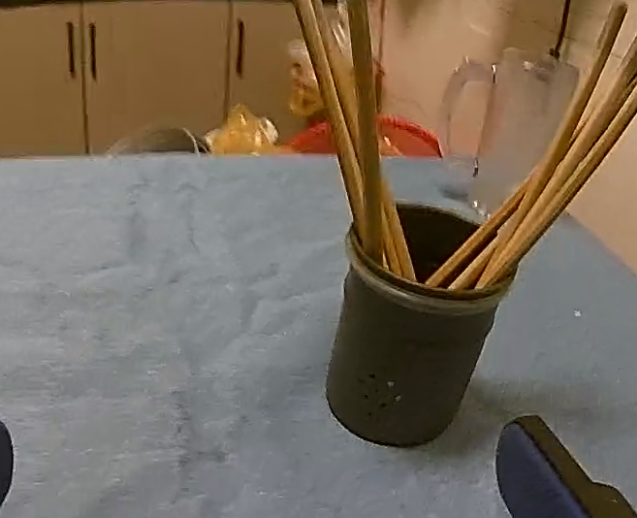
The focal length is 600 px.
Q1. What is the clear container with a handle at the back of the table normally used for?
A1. It is normally used for holding and pouring drinks such as water.

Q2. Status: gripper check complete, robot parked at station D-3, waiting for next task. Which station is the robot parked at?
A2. The robot is parked at station D-3.

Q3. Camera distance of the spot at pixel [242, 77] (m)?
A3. 1.457

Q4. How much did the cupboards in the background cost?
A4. I can't tell what the cupboards cost from the photo.

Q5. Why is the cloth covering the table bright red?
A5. The cloth on the table is not red; it is blue.

